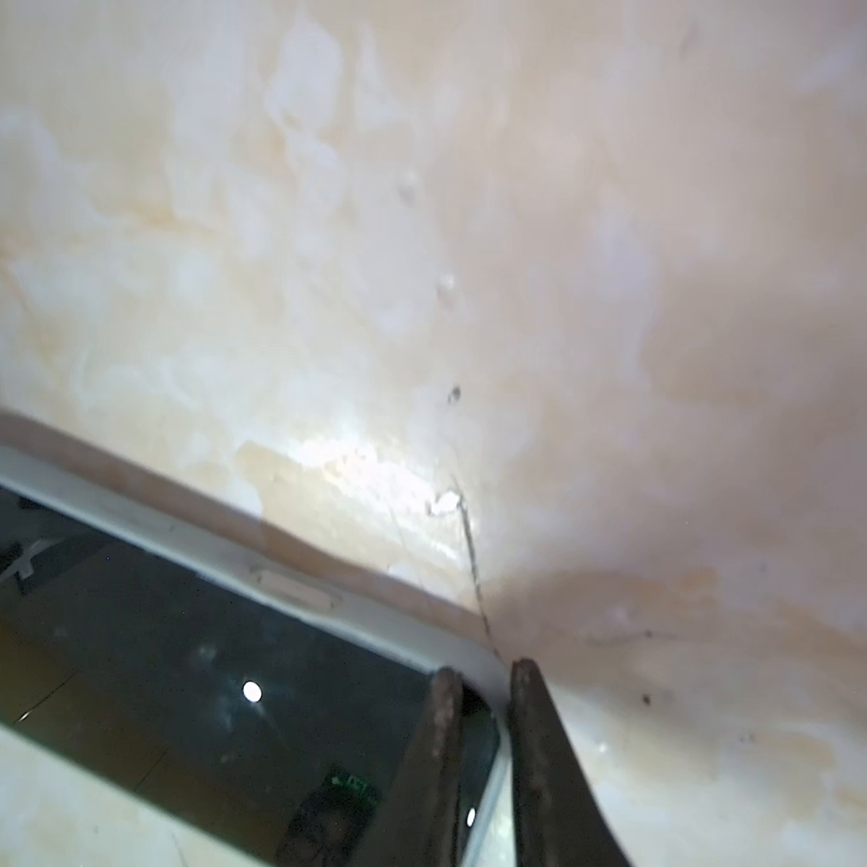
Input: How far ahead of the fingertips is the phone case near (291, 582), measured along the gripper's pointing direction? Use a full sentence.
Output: Looking down the gripper's axis, the fingertips are behind the phone case near (291, 582) by 0.019 m.
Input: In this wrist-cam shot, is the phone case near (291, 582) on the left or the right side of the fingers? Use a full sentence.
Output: Relative to the gripper, the phone case near (291, 582) is on the left.
